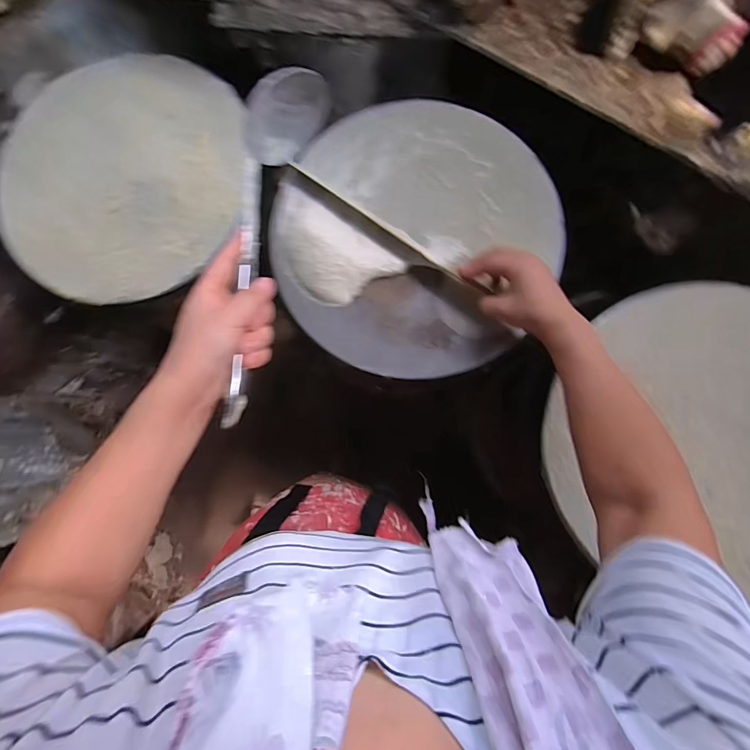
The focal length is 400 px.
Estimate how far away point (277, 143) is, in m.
0.34
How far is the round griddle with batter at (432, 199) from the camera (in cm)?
50.9
